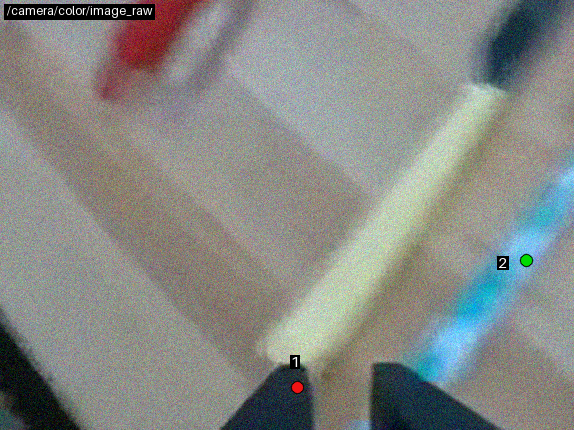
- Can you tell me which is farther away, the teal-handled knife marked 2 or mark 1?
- the teal-handled knife marked 2
